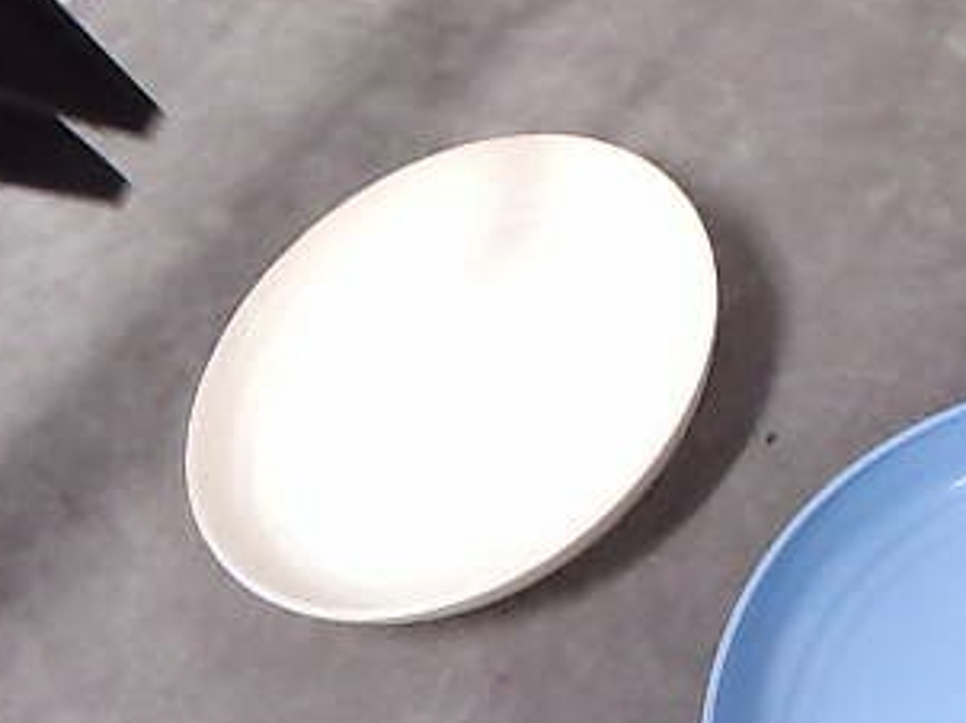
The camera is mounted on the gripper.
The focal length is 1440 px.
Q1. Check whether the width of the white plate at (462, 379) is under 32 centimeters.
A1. yep

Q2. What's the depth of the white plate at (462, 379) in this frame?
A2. Depth: 50.3 centimeters.

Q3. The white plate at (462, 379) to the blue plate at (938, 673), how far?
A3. 19.6 centimeters

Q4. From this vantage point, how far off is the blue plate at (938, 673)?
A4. 36.8 centimeters from the camera.

